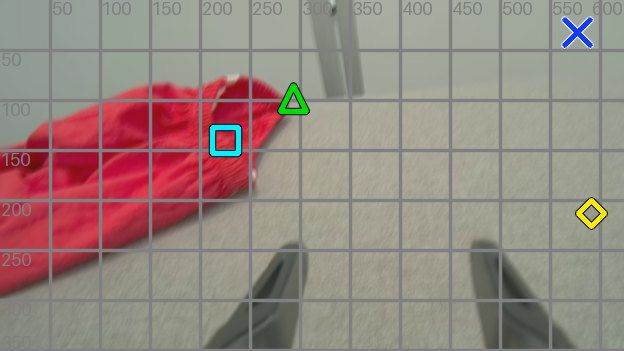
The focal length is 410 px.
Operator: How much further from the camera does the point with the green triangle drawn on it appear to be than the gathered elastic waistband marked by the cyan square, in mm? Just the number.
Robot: 492
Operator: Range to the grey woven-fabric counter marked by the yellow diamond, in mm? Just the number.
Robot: 237
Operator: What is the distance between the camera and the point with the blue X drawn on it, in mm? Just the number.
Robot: 686
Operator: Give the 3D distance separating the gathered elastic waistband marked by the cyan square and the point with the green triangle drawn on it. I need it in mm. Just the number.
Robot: 507
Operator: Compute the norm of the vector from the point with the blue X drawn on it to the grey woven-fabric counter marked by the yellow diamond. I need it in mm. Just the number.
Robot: 602
